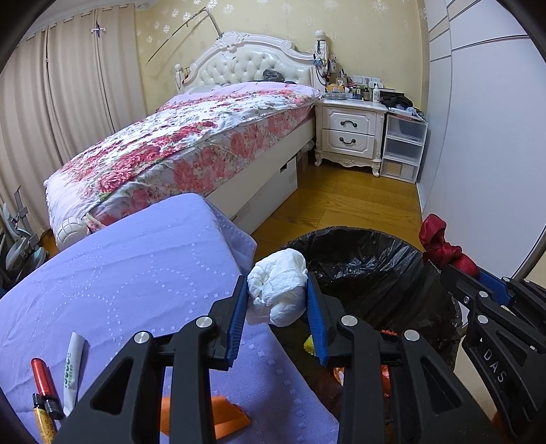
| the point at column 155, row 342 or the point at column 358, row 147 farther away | The point at column 358, row 147. |
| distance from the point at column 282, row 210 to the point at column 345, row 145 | 2.4 feet. |
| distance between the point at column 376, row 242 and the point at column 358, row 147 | 4.5 feet. |
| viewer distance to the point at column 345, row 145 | 4.8 feet. |
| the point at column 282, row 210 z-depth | 4.2 feet. |
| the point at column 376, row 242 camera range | 1.0 feet. |
